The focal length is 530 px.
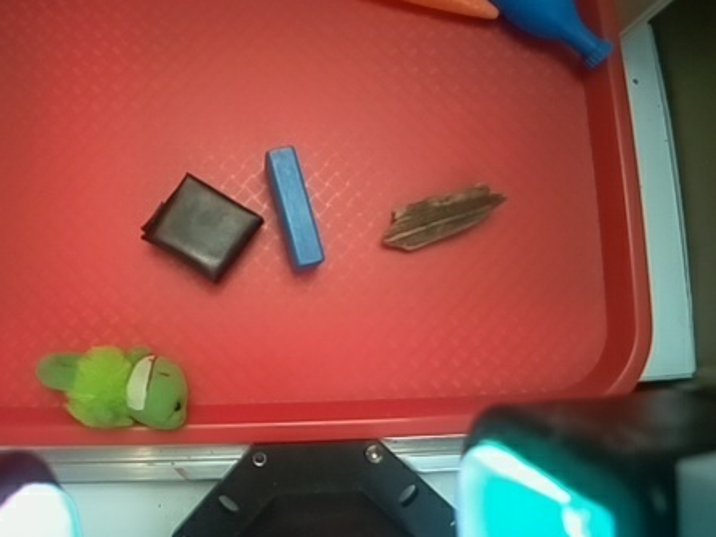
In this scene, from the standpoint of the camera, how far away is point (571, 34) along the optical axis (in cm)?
32.9

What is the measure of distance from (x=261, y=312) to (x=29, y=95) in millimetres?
192

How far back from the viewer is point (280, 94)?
0.318m

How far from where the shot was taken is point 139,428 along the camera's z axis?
0.869ft

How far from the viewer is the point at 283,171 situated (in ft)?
0.958

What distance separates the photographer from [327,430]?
0.283m

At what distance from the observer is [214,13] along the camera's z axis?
31.7 centimetres

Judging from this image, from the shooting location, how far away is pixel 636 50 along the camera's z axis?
366 millimetres

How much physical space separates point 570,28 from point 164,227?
0.858 ft

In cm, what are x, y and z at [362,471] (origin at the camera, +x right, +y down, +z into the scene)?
(0.4, 10.6, 27.6)

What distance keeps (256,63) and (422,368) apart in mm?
206

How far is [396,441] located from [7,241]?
9.95 inches

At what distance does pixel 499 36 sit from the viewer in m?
0.346

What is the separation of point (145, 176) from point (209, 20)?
0.104 metres

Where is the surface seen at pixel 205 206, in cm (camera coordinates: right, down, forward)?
(-8.2, -3.4, 28.2)

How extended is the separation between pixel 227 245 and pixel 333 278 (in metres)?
0.065

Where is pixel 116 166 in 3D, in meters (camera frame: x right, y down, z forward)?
(-0.140, -0.061, 0.297)

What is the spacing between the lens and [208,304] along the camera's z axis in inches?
11.63
